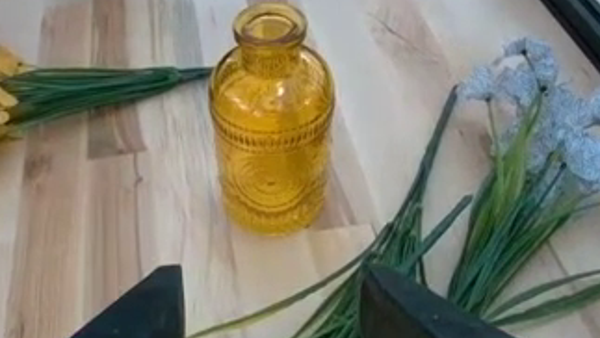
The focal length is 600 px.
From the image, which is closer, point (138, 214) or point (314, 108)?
point (314, 108)

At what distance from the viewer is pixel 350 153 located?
1.345ft

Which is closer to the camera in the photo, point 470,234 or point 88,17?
point 470,234

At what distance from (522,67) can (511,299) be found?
0.506 ft

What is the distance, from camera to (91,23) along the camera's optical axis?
492 mm

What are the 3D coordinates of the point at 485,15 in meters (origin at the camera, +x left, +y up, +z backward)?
(-0.147, 0.123, -0.513)

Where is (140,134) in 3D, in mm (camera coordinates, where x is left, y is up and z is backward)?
(115, 25, -421)

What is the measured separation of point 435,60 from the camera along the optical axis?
477 millimetres

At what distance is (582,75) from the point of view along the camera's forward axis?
462 mm

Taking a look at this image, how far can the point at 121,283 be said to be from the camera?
1.107 feet

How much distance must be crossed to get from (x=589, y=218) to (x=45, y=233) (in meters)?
0.326

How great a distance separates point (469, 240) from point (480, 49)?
0.641 feet

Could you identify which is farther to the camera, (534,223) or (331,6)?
(331,6)

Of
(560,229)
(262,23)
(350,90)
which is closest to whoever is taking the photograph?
(262,23)

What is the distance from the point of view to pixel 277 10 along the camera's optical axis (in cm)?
30.1

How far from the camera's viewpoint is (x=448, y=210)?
1.234 ft

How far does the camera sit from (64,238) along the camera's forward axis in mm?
357

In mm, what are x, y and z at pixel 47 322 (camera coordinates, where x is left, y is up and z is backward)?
(141, -86, -317)

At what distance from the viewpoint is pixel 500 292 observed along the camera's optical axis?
0.328 meters

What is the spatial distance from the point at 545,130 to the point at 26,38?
395mm

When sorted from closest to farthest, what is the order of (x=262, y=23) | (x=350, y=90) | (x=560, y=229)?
1. (x=262, y=23)
2. (x=560, y=229)
3. (x=350, y=90)

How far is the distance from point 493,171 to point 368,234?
0.085 metres

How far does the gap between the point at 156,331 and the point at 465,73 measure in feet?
1.394
